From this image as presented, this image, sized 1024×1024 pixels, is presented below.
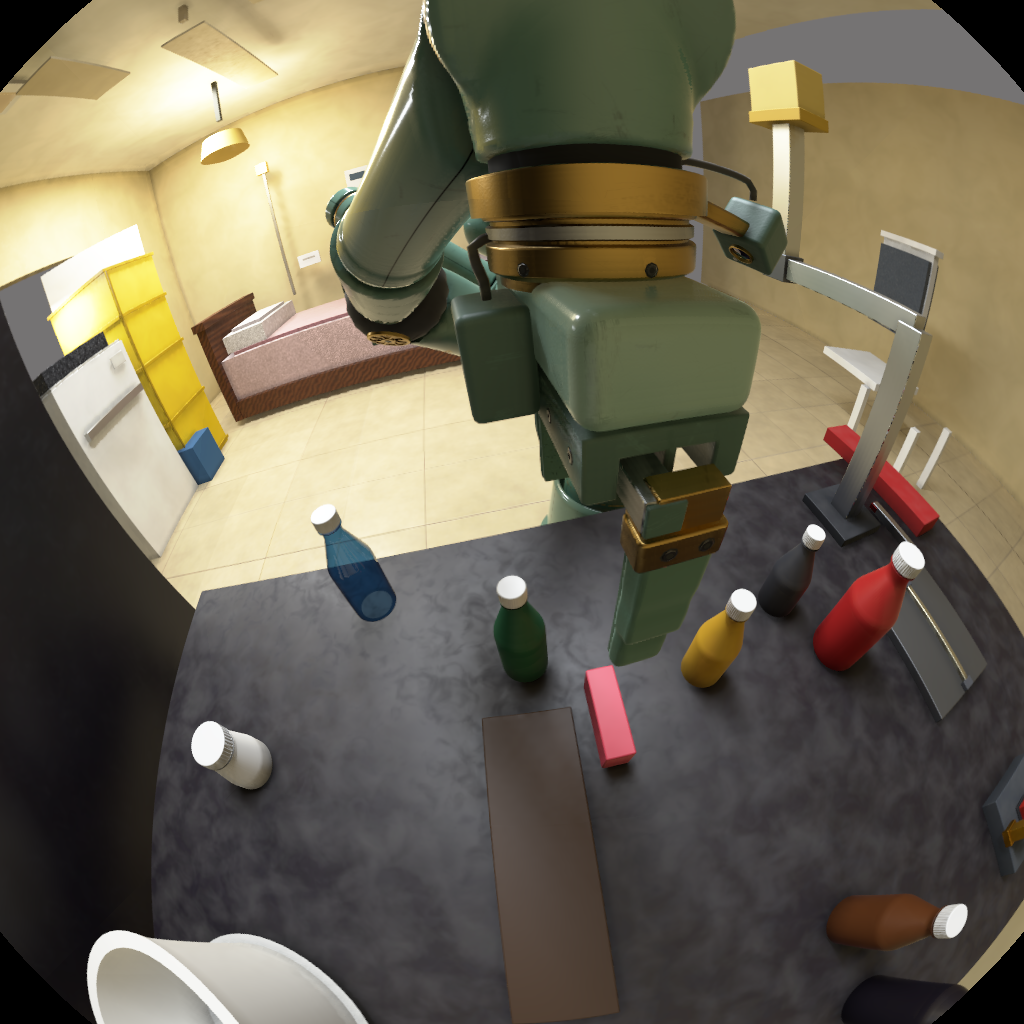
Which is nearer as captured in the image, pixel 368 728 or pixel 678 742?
pixel 678 742

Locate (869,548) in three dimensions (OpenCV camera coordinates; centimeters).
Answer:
(60.9, 6.2, 48.6)

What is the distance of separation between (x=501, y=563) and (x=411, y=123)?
526 mm

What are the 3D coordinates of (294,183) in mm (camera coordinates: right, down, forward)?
(-2148, -3244, 2570)

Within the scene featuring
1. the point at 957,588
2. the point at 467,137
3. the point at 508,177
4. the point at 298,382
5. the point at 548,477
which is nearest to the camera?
the point at 508,177

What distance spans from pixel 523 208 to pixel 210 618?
73.9 centimetres

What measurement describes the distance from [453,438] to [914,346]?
2.118 metres

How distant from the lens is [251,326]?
2.463 m

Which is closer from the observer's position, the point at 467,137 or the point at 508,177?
the point at 508,177

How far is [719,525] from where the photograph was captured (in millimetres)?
89

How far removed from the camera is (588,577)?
534 millimetres

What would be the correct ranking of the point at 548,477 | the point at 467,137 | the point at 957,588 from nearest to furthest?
the point at 467,137 → the point at 548,477 → the point at 957,588

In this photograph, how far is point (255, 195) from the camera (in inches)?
99.05

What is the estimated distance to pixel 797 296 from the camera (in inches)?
129.21

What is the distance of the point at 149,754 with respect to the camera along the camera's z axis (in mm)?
414

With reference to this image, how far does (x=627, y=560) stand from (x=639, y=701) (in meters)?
0.370

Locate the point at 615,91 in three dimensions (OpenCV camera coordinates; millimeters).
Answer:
(22, -90, 49)

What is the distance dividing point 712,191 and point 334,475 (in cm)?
602.1

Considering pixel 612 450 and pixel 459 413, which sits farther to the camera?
pixel 459 413

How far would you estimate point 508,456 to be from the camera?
2.038 metres

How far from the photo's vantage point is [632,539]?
0.301ft

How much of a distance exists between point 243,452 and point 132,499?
3.361 feet

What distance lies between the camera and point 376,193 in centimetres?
12.9
